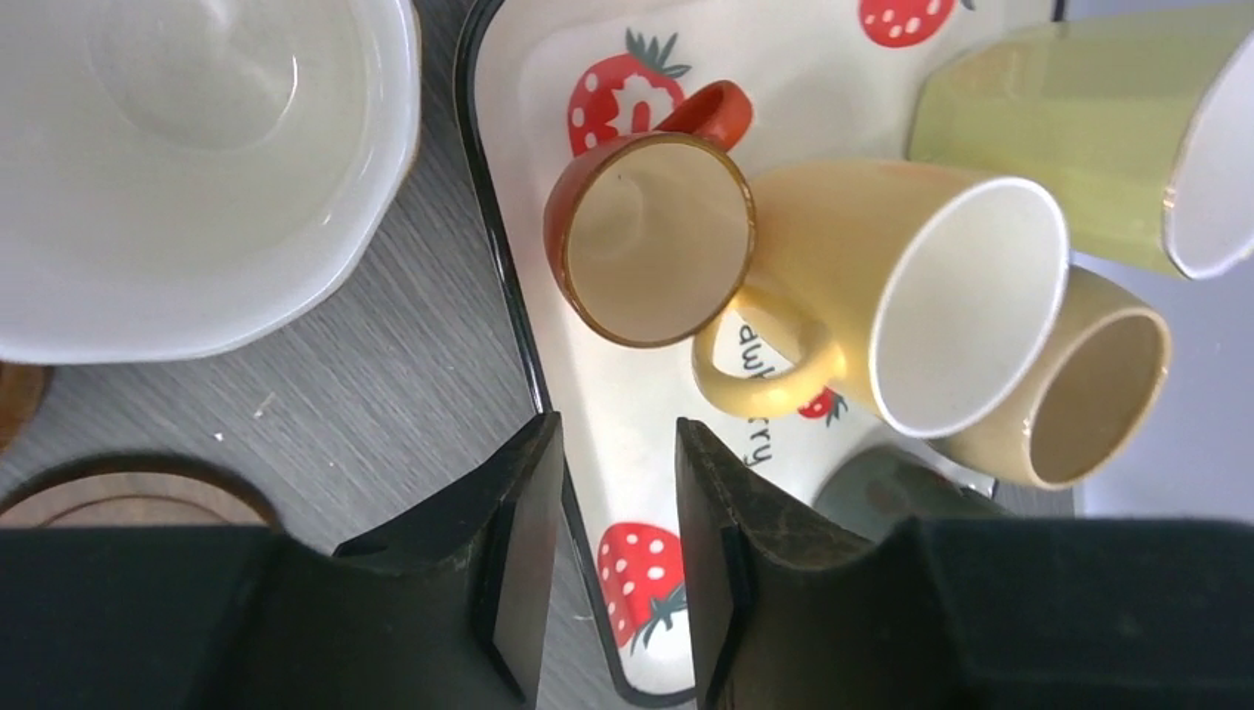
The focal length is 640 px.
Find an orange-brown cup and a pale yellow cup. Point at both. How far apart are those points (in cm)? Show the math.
Orange-brown cup: pixel (651, 218), depth ≈ 22.3 cm
Pale yellow cup: pixel (873, 287), depth ≈ 17.0 cm
Offset in the image plane ≈ 6.4 cm
Depth offset = 22.3 − 17.0 = 5.3 cm
Straight-line distance = √(offset in the image plane² + depth offset²) = √(6.4² + 5.3²) = 8.3 cm
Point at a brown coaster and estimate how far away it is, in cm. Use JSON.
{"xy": [24, 377], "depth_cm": 17.8}
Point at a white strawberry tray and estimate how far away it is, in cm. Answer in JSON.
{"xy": [577, 70], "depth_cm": 21.3}
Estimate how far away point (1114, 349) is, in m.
0.277
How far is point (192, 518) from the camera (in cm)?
21.3
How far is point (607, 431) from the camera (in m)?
0.274
